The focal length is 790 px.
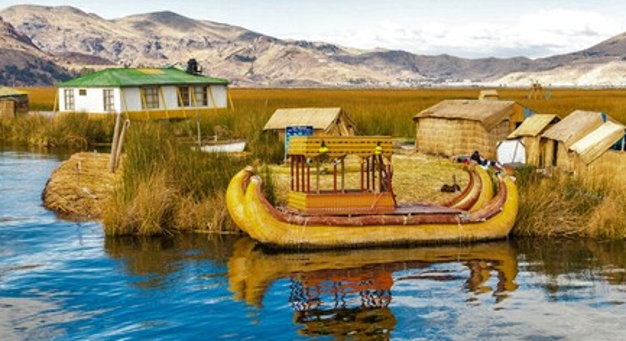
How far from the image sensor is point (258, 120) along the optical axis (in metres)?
37.5

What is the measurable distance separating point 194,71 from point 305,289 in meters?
46.2

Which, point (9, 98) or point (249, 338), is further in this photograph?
point (9, 98)

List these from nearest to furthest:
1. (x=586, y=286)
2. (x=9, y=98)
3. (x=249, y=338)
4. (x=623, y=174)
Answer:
(x=249, y=338), (x=586, y=286), (x=623, y=174), (x=9, y=98)

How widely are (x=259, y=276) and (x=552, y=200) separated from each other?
26.5 feet

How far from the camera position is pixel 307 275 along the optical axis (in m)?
15.6

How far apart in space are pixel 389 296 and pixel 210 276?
12.1ft

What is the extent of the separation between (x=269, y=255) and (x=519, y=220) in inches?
246

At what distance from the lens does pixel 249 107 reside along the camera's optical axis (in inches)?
2268

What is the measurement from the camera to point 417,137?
1308 inches

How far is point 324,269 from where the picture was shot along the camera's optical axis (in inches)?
632

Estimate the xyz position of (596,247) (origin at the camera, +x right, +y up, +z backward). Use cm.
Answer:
(653, -178, -1782)

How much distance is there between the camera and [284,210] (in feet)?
58.7

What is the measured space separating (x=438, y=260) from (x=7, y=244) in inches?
394

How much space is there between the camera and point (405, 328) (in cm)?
1205

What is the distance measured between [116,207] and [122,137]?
6.48 meters

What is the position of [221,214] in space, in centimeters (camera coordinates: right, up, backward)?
(-223, -109, -1956)

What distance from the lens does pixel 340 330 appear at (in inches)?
475

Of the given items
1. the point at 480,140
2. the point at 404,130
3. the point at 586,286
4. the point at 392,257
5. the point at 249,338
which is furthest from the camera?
the point at 404,130

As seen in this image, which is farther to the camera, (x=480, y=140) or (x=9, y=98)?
(x=9, y=98)

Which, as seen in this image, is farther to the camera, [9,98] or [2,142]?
[9,98]

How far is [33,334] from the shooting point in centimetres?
1211

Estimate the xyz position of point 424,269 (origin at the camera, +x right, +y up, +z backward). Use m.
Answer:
(2.28, -2.03, -16.02)
